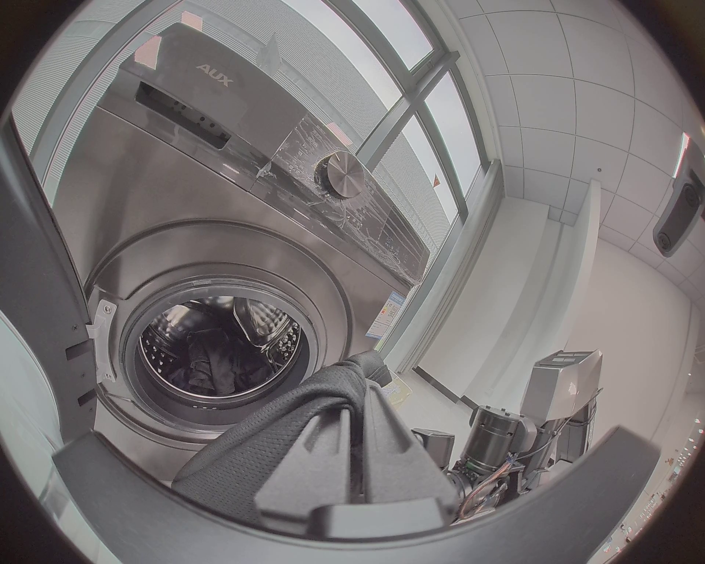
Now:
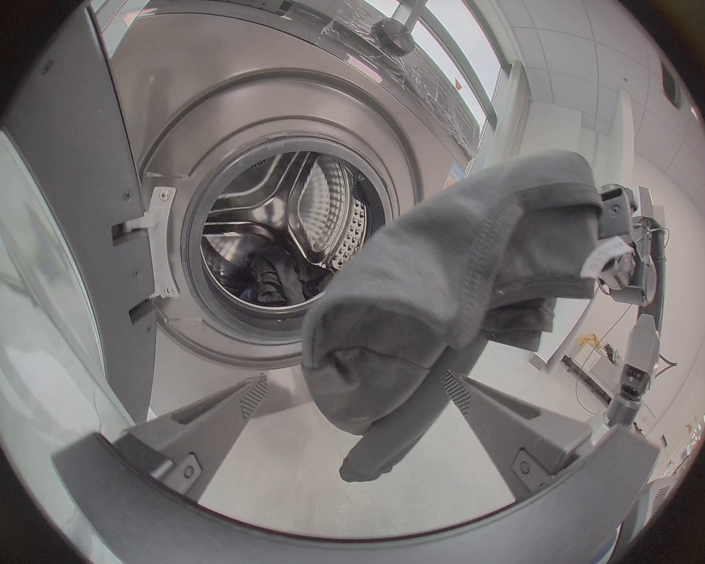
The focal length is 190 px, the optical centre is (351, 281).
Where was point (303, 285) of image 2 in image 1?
[235, 376]
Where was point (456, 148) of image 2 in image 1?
[397, 280]
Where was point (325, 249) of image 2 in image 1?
[269, 334]
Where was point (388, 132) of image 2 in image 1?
[320, 275]
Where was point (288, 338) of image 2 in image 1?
[208, 430]
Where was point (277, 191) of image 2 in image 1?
hidden
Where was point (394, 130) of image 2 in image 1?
[326, 273]
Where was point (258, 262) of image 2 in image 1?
[195, 347]
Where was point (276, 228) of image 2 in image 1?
[224, 308]
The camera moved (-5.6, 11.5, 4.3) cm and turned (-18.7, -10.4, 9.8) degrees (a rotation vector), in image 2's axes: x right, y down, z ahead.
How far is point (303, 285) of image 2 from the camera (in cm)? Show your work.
In image 1: (235, 376)
Lens distortion: too large to triangulate
Depth ≈ 44.7 cm
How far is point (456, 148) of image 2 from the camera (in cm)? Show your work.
In image 1: (397, 280)
Lens distortion: too large to triangulate
Depth ≈ 29.1 cm
